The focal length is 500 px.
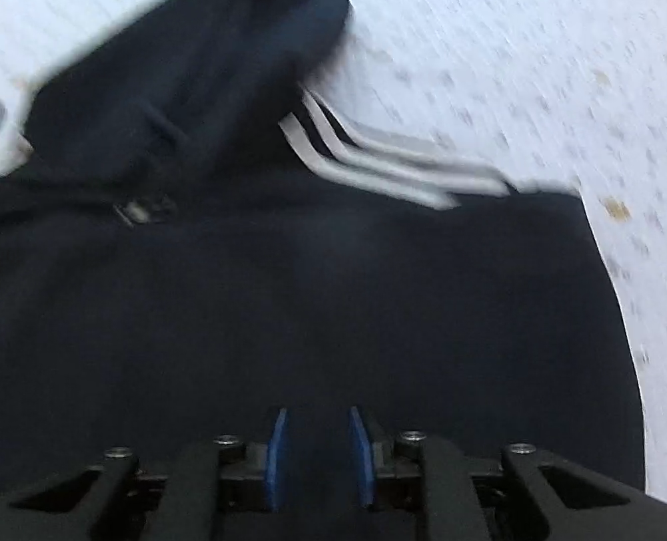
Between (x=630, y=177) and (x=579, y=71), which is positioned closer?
(x=630, y=177)

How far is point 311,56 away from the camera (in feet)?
1.156

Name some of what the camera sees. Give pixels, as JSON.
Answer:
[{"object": "dark hoodie", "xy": [247, 311]}]

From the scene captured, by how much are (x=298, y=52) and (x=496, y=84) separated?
17.6cm

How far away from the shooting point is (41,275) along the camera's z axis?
0.242 m

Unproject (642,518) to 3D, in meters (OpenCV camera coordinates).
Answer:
(0.047, 0.037, 0.058)

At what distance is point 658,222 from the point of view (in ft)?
0.992

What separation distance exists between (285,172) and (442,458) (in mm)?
234

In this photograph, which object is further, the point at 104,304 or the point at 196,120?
the point at 196,120

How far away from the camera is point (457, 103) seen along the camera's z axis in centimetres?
37.7

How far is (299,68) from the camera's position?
13.22 inches

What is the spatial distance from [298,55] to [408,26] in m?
0.185

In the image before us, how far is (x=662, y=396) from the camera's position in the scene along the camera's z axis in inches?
8.54

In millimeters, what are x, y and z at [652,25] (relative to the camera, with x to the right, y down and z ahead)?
(498, -393, 600)

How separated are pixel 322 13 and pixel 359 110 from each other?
0.129 meters

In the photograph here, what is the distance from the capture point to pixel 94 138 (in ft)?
1.012

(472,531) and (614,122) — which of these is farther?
(614,122)

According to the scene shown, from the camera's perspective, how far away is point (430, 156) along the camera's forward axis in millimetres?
321
